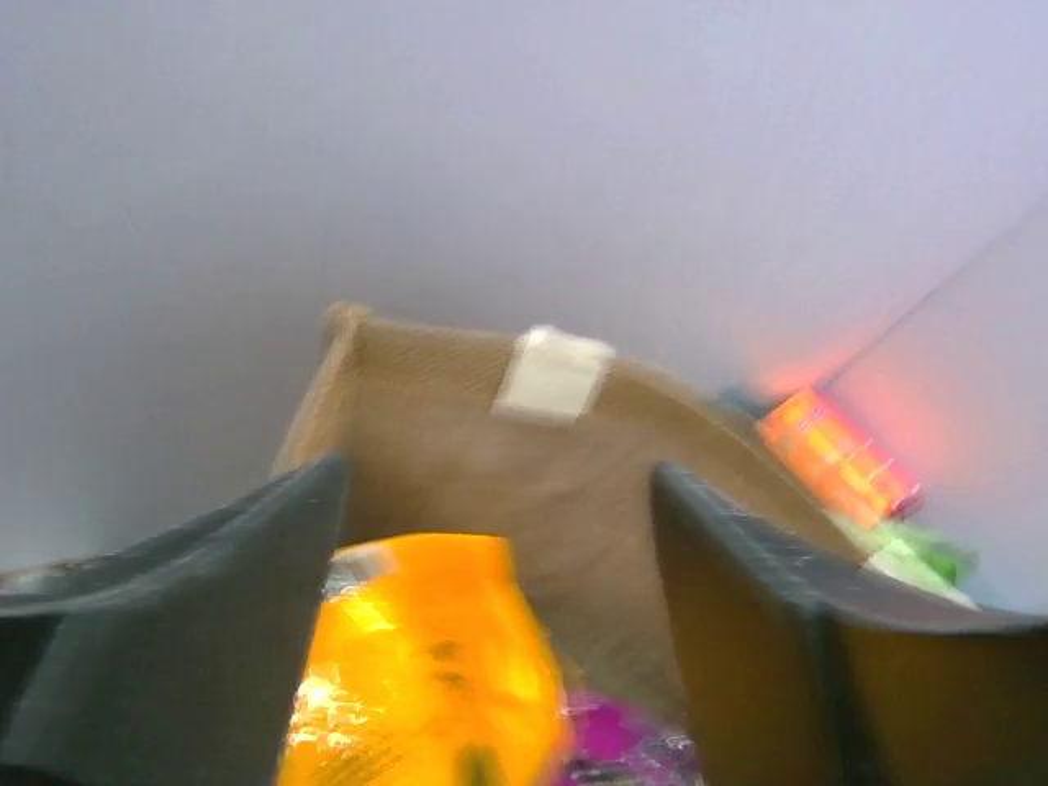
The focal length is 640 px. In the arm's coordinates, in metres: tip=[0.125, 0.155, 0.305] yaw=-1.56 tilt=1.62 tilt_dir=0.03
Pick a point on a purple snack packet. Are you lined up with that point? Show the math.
Purple snack packet: at (624, 749)
Going straight down, the gripper lands at: (361, 661)
Gap right in the image ≈ 0.143 m
Gap up in the image ≈ -0.004 m
Image right, in the arm's axes = (cos(yaw), sin(yaw)) = (cos(-1.56), sin(-1.56)) = (0.011, -1.000)
Image up, in the arm's axes = (-sin(yaw), cos(yaw)) = (1.000, 0.011)
Move = gap right · image right + gap up · image up = 0.143 · (0.011, -1.000) + (-0.004) · (1.000, 0.011) = (-0.002, -0.143) m
Goal = tip + move = (0.125, 0.155) + (-0.002, -0.143) = (0.123, 0.012) m
Length of the move = √((-0.002)² + (-0.143)²) = 0.143 m
Lined up (within 0.02 m)? 0.143 ≥ 0.02, so no
